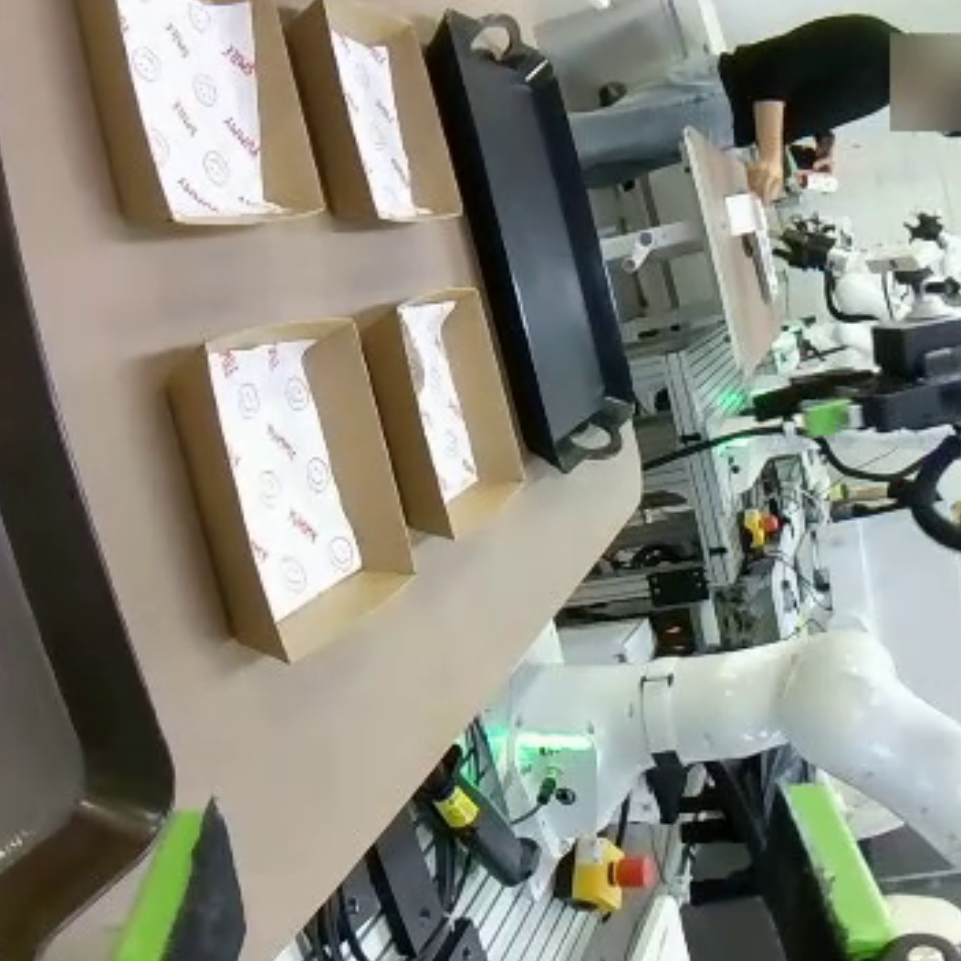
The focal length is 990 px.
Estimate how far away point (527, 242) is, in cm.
84.7
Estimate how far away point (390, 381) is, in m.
0.574
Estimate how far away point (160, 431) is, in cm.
40.4
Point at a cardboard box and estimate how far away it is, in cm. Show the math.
Pixel: (338, 381)
Edges: (255, 330), (332, 638)
Size in the image = sqrt((332 - 255)^2 + (638 - 330)^2) = 317 px
Actual size ≈ 15.4 cm
Distance = focal length * actual size / size in the image = 990 * 15.4 / 317 = 48.1 cm
